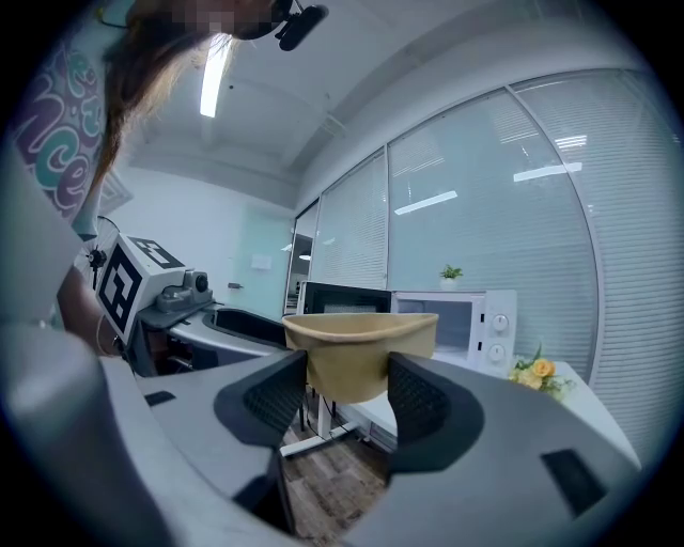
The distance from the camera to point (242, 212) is 223 cm.
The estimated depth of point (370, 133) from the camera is 139 cm.
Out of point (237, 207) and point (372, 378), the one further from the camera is point (237, 207).
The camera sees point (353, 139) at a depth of 164 cm.
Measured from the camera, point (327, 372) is 9 cm away.
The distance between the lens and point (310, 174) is 248 cm.
